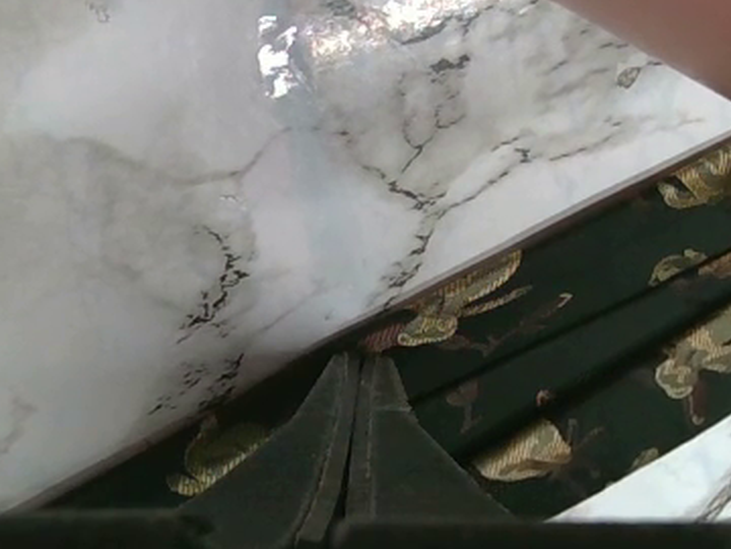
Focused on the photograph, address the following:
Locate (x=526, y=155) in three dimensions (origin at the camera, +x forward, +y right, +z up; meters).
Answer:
(0.145, 0.030, 0.022)

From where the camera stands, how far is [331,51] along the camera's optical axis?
0.123 metres

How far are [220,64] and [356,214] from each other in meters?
0.035

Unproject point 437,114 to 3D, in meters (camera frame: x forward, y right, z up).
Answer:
(0.134, 0.012, 0.027)

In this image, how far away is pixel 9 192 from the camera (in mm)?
116

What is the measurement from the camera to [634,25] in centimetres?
8.8

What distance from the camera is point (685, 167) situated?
159 mm

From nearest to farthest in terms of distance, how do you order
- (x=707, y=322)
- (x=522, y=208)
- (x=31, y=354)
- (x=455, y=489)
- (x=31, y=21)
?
(x=455, y=489) → (x=31, y=21) → (x=31, y=354) → (x=522, y=208) → (x=707, y=322)

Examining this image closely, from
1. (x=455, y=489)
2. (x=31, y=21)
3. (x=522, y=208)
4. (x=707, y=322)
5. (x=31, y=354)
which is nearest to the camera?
(x=455, y=489)

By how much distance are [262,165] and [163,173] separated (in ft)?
0.051

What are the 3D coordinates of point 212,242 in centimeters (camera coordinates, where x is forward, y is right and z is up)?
(13.1, -2.5, 0.5)

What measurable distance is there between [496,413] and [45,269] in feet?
0.301

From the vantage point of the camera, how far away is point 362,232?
5.52 inches

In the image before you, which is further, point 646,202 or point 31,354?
point 646,202

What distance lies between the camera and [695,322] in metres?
0.172

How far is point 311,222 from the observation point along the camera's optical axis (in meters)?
0.136

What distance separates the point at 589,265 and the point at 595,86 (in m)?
0.036

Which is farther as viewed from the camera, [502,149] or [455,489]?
[502,149]

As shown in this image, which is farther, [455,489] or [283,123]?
[283,123]

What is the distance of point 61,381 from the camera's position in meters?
0.133

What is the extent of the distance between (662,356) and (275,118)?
102 millimetres

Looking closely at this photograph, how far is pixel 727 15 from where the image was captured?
0.221 ft

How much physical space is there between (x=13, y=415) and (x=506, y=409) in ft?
0.307
